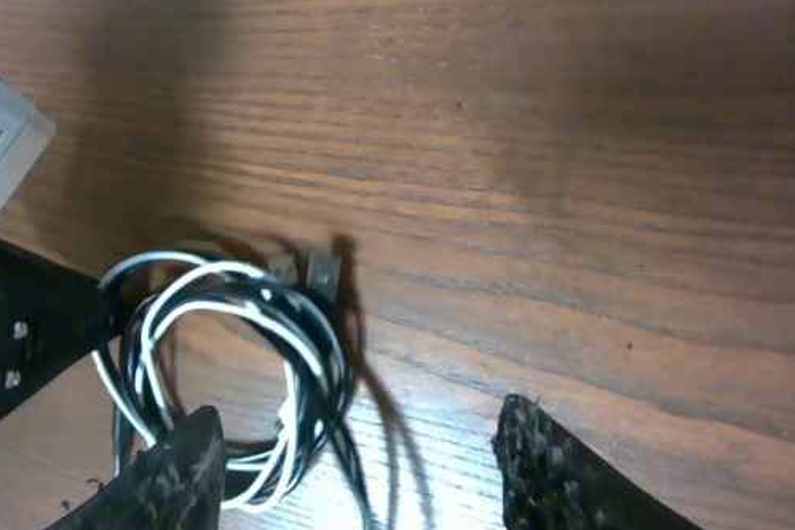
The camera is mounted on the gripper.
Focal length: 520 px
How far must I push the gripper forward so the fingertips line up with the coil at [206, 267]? approx. 13 cm
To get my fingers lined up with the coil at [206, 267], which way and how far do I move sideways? 6 cm left
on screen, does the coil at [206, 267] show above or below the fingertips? above
